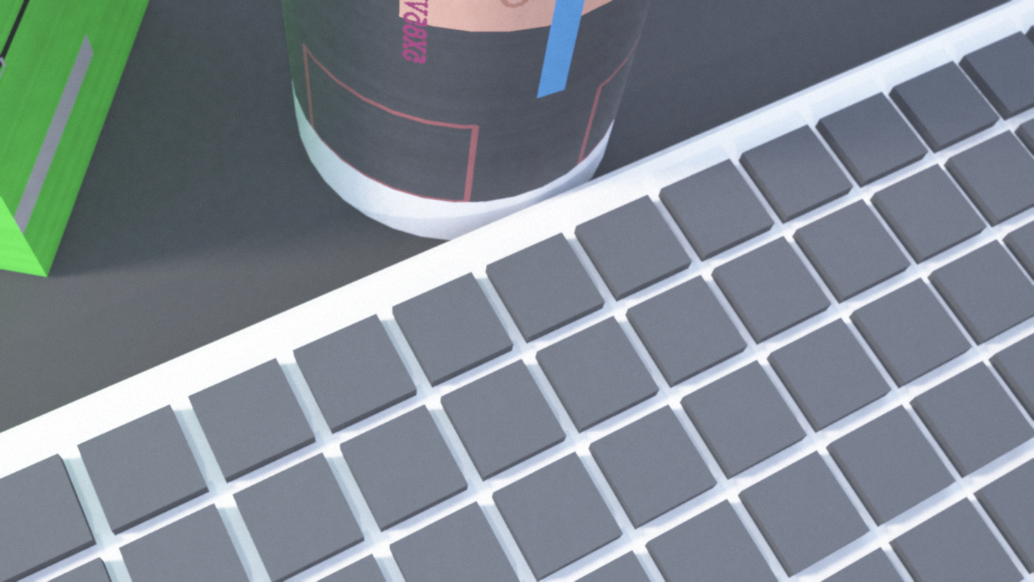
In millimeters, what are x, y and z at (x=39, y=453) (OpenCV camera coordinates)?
(-79, 27, 193)

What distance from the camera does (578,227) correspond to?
0.219 m

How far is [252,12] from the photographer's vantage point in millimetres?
254

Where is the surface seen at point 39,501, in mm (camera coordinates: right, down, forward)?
(-76, 34, 187)

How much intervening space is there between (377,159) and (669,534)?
84mm

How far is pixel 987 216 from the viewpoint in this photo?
0.231 metres

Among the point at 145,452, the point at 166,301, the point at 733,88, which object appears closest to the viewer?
the point at 145,452

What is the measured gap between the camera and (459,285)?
0.211 m

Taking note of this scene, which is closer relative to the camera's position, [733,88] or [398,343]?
[398,343]

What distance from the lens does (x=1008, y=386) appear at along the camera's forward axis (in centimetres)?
21.6

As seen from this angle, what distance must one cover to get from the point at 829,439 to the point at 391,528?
0.258 feet

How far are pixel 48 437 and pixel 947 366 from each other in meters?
0.159

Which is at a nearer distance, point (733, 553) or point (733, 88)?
point (733, 553)

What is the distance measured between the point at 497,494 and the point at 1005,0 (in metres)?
0.177

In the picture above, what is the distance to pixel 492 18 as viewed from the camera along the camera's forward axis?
173mm

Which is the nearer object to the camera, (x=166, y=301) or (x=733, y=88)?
(x=166, y=301)

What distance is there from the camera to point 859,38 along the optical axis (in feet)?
0.877

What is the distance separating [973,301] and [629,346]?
0.220 feet

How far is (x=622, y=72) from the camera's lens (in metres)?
0.211

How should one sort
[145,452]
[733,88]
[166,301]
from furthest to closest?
1. [733,88]
2. [166,301]
3. [145,452]

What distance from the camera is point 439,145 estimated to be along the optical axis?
0.204m

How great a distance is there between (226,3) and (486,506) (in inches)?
5.04

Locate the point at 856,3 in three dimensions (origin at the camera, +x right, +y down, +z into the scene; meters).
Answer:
(0.079, -0.067, 0.272)
